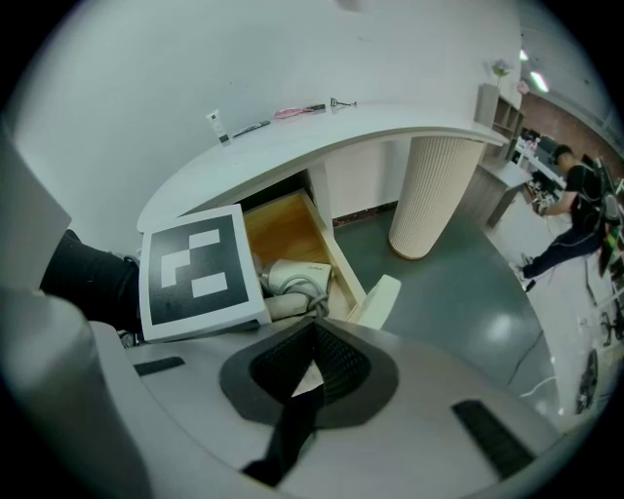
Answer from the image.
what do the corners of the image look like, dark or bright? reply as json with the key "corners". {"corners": "dark"}
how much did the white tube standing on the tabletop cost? i can't tell the price of the tube from a photo.
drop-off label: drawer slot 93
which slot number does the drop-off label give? slot 93
What's the 3D distance the desk at (322, 132) to the surface at (332, 119)? 13.3 centimetres.
please estimate depth for the desk at (322, 132) 19.4 centimetres.
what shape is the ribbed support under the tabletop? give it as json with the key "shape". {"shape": "cylinder"}
